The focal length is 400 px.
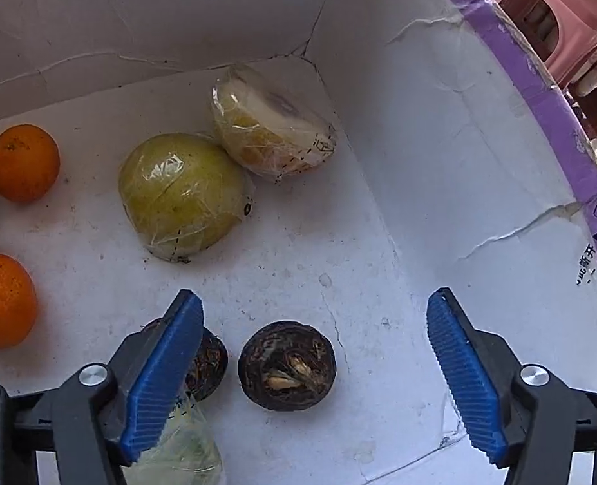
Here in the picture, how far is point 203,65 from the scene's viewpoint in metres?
0.207

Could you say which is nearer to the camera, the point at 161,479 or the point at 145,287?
the point at 161,479

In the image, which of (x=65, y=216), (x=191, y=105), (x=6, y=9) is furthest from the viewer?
(x=191, y=105)

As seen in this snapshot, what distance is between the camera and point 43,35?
14.1 centimetres

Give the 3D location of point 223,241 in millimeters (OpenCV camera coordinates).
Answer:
(-36, 0, 185)

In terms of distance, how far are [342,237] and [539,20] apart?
1303 millimetres

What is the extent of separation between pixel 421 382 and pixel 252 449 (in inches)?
3.38

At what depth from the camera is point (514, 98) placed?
11.6 cm

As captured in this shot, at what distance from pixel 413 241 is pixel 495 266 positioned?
0.164ft

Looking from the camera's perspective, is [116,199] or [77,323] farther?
[116,199]

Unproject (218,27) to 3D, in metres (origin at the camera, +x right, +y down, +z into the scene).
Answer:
(-0.043, -0.111, 0.183)

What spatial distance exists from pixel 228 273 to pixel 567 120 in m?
0.152

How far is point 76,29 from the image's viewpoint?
0.148 meters

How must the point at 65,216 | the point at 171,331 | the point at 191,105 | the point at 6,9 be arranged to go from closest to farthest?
the point at 171,331 < the point at 6,9 < the point at 65,216 < the point at 191,105

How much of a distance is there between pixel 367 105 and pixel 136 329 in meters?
0.156

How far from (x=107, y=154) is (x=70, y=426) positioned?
6.25 inches

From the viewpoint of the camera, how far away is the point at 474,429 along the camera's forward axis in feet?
0.247

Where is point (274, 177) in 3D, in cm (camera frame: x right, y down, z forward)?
(-1.1, -2.9, 17.4)

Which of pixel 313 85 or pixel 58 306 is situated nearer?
pixel 58 306

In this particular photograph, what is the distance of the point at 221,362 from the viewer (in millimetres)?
156

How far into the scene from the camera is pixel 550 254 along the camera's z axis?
11.8cm

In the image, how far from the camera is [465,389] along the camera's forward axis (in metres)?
0.083

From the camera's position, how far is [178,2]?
0.515 ft
